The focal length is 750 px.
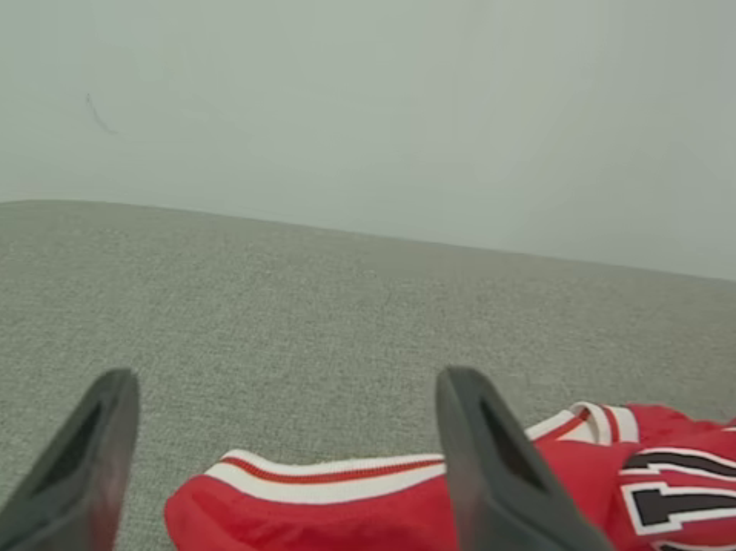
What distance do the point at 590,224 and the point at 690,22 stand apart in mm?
156

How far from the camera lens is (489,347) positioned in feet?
1.107

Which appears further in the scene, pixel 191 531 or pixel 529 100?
pixel 529 100

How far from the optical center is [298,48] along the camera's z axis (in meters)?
0.593

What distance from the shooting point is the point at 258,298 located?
0.358m

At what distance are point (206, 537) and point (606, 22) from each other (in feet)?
1.681

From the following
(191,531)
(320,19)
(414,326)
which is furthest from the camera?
(320,19)

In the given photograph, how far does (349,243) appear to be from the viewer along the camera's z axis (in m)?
0.452

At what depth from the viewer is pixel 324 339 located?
0.326 metres

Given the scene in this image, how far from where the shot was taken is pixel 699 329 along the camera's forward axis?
1.266 feet

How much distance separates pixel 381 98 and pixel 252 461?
1.453 feet

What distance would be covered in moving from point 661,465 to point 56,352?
0.755 feet

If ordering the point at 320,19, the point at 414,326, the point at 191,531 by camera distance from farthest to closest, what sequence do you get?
the point at 320,19, the point at 414,326, the point at 191,531

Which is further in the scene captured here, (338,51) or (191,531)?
(338,51)

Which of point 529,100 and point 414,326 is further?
point 529,100

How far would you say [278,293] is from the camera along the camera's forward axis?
367 mm

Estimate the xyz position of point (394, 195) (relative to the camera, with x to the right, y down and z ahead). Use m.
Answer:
(0.018, -0.064, 0.630)

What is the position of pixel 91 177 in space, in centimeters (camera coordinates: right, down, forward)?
(-23.9, -8.5, 63.2)

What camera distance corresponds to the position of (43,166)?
2.070 ft

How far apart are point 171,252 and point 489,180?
30.1 centimetres

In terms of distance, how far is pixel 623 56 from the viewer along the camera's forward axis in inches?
23.15

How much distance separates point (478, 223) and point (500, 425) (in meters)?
0.549

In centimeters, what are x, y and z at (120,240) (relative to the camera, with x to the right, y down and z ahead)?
(-14.3, -2.1, 42.2)
